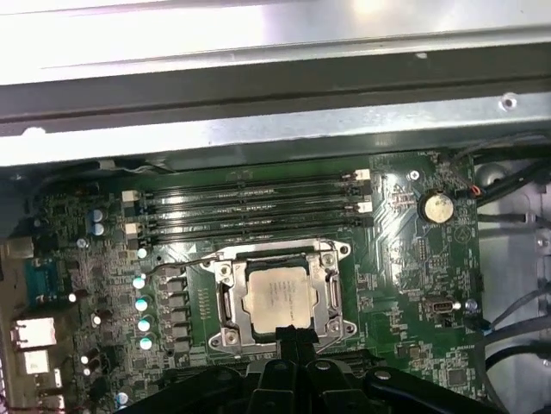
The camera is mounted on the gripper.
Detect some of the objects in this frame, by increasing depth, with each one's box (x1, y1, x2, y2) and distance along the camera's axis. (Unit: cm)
black cable: [474, 316, 551, 412]; 19.1 cm
cylindrical capacitor: [91, 223, 105, 236]; 22.4 cm
cylindrical capacitor: [90, 209, 104, 223]; 22.5 cm
cylindrical capacitor: [92, 310, 113, 325]; 22.5 cm
cylindrical capacitor: [80, 348, 100, 365]; 22.6 cm
cylindrical capacitor: [133, 277, 145, 290]; 22.7 cm
cylindrical capacitor: [134, 296, 152, 312]; 22.7 cm
cylindrical capacitor: [137, 315, 154, 332]; 22.8 cm
cylindrical capacitor: [68, 289, 89, 303]; 22.8 cm
cylindrical capacitor: [139, 334, 155, 350]; 23.0 cm
cylindrical capacitor: [83, 359, 101, 376]; 23.0 cm
cylindrical capacitor: [418, 191, 455, 224]; 23.3 cm
green motherboard: [28, 151, 483, 413]; 24.1 cm
black cable: [477, 159, 551, 207]; 24.6 cm
black cable: [486, 342, 551, 371]; 25.4 cm
black cable: [490, 282, 551, 329]; 25.9 cm

